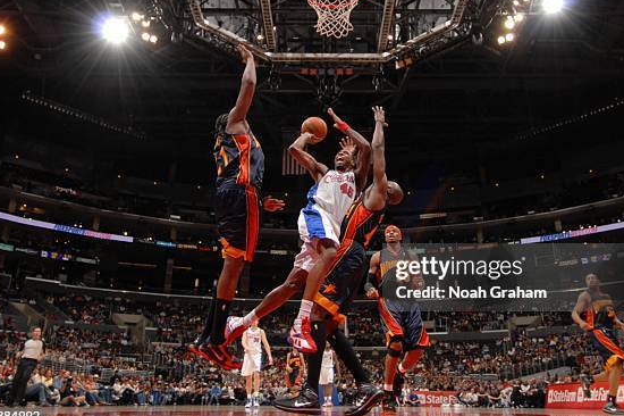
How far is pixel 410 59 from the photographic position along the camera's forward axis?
1562cm

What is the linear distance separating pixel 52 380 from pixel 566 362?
16.4m

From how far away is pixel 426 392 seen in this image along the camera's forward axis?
18.5 m

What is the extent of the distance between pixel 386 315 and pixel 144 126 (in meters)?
26.7

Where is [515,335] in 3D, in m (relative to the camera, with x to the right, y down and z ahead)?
(9.87, 6.18, 26.43)

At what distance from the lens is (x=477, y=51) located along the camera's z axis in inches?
733

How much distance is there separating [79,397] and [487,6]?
44.5ft

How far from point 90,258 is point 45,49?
49.5ft

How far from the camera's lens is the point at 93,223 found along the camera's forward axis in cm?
3183

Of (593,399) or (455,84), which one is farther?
(455,84)

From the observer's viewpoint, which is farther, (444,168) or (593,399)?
(444,168)

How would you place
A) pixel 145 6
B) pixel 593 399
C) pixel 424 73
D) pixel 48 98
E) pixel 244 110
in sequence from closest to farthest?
pixel 244 110 < pixel 593 399 < pixel 145 6 < pixel 424 73 < pixel 48 98

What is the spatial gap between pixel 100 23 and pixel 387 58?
9.72 metres

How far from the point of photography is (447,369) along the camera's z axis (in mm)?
24374

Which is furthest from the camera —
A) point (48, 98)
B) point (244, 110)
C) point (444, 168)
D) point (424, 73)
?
point (444, 168)

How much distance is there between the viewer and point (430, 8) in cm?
1526

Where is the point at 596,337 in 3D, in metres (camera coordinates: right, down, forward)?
(4.03, 1.83, 7.72)

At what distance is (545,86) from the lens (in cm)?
2329

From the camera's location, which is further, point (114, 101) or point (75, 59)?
point (114, 101)

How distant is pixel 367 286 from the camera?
20.7 ft

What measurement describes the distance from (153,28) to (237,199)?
12.7 m

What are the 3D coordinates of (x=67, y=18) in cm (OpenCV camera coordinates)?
(-804, -622, 1802)

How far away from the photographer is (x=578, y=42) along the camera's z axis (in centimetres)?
1873
